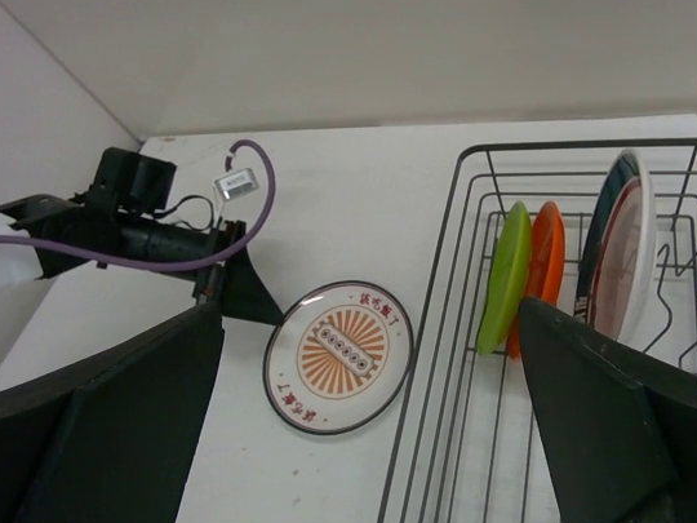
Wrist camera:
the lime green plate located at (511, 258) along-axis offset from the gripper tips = 17.9 centimeters.
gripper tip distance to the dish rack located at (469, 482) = 37.6 centimeters.
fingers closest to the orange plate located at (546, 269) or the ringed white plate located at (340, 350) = The orange plate.
